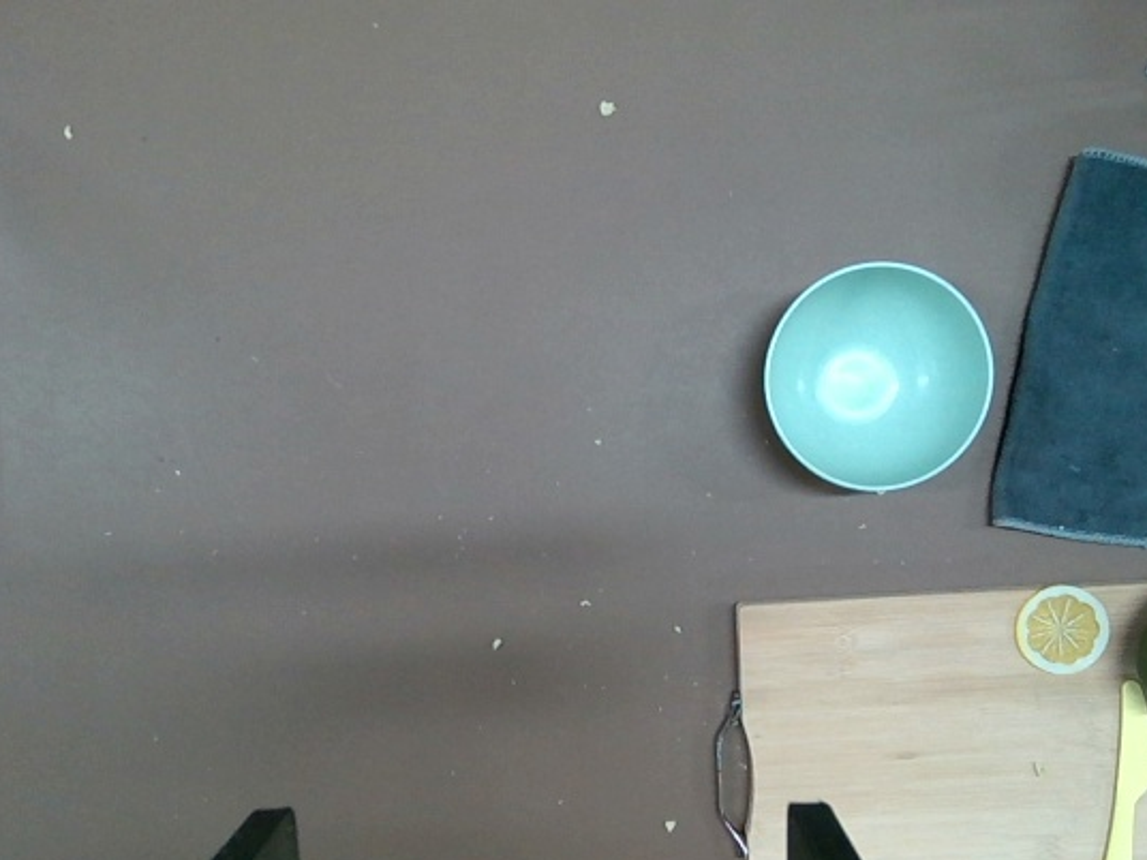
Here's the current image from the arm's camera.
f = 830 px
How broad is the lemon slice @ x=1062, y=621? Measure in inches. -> Roughly 2.3 in.
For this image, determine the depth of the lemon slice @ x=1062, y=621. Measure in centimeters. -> Estimated at 52.6 cm.
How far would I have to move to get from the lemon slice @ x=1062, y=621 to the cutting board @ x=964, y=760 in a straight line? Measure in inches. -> It comes to 4.3 in.
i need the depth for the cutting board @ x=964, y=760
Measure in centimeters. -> About 54.0 cm.
